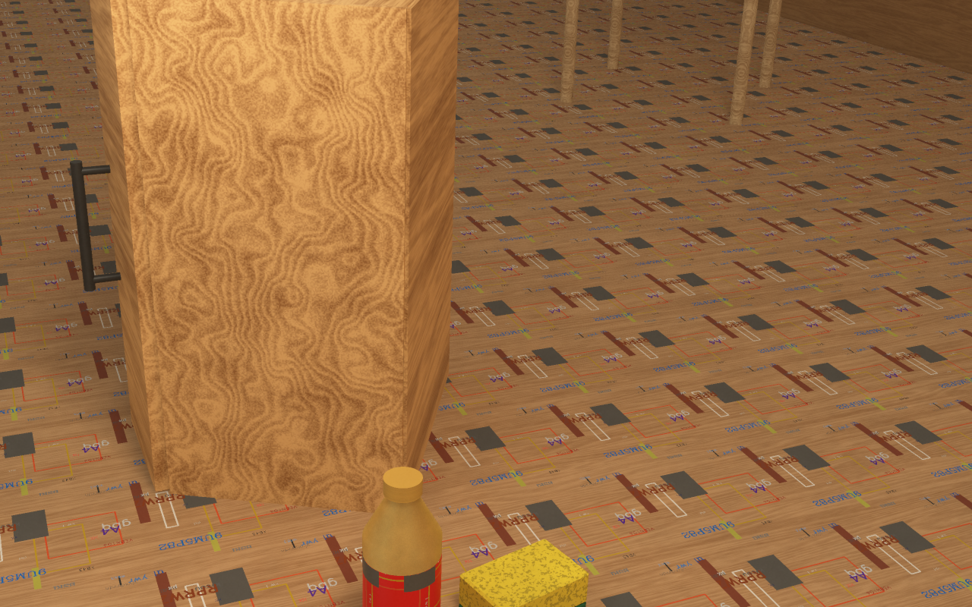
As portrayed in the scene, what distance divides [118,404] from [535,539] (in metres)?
0.51

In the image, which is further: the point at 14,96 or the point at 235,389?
the point at 14,96

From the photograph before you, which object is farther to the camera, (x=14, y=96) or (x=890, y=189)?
(x=14, y=96)

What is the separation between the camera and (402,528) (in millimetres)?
874

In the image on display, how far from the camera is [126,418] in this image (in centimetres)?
127.3

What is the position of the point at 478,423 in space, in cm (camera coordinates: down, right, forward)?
(13.3, -0.8, 129.1)

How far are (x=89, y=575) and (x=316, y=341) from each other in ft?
0.93

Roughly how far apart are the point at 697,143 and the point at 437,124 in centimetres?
131.0

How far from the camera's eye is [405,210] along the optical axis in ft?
3.28

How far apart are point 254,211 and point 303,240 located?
0.05 meters

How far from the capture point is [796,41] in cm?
335.1

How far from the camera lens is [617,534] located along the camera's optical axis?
1109 millimetres

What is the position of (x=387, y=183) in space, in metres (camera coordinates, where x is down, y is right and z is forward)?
(-0.101, -0.083, 0.990)

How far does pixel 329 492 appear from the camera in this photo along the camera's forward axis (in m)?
1.12

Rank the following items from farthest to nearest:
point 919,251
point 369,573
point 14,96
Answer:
point 14,96
point 919,251
point 369,573

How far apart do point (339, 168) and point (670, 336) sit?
65.8 centimetres

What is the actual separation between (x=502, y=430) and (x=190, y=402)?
1.145ft

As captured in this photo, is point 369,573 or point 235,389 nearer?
point 369,573

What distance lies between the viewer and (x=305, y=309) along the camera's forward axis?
104.7 centimetres

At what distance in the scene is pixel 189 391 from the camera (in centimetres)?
109.4

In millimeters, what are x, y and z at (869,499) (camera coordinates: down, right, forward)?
(198, 387, 1180)

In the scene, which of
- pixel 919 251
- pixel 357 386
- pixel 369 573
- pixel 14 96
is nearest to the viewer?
pixel 369 573

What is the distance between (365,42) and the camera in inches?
37.14
